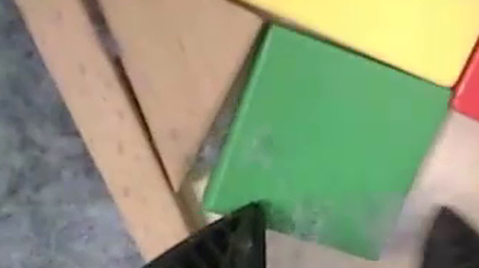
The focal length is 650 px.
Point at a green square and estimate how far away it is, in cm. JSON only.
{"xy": [333, 136], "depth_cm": 12.1}
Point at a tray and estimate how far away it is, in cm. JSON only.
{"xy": [99, 93], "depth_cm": 11.2}
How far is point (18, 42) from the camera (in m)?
0.117
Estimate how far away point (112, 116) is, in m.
0.113
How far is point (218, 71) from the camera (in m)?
0.114
